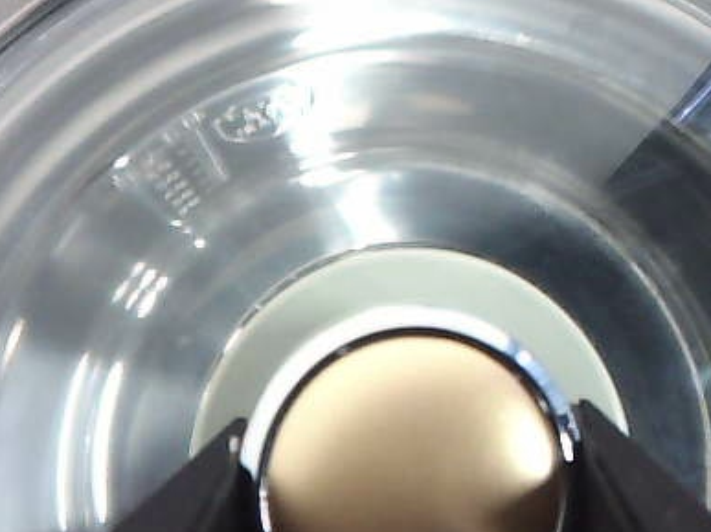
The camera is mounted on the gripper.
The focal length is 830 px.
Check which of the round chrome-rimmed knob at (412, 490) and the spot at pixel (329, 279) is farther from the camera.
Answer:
the spot at pixel (329, 279)
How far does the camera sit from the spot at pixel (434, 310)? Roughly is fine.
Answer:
116 mm
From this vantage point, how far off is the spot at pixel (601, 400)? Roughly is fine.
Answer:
134 mm
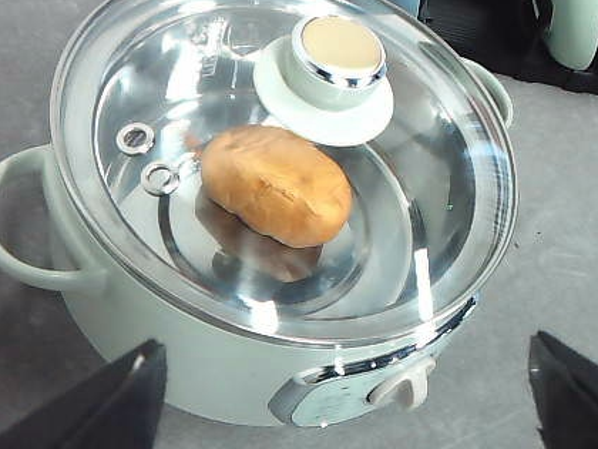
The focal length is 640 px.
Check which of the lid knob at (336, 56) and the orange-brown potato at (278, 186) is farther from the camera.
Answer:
the orange-brown potato
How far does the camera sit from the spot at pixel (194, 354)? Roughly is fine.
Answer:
302 mm
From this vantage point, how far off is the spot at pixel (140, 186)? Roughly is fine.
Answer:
348 mm
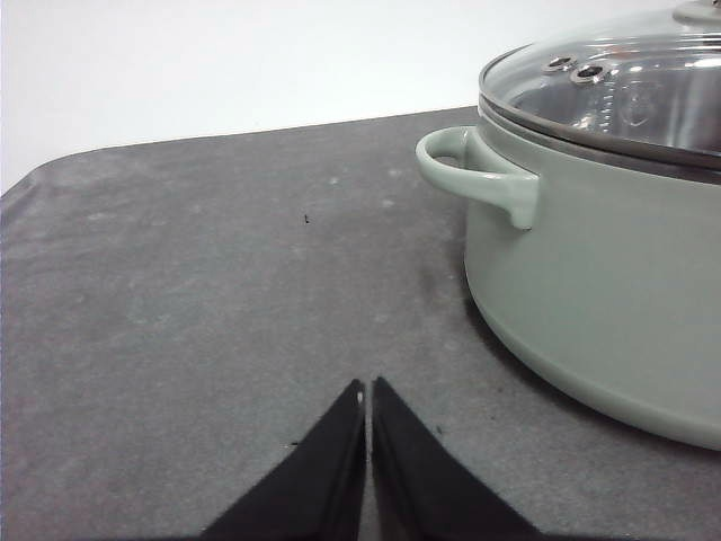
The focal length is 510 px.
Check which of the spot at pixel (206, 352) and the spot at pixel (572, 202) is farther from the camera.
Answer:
the spot at pixel (206, 352)
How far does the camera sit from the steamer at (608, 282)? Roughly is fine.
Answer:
202 mm
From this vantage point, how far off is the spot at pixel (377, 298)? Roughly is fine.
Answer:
360 mm
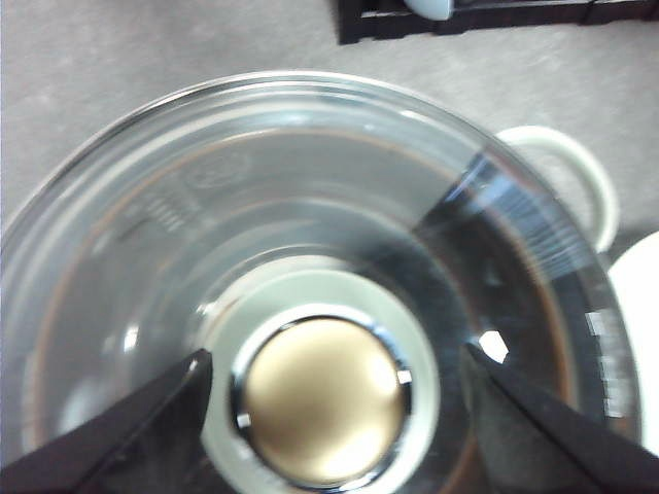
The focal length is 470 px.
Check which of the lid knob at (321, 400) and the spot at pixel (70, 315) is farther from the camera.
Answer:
the spot at pixel (70, 315)
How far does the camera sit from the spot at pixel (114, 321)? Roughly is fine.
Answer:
205 mm
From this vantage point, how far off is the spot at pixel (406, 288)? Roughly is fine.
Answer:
267 mm
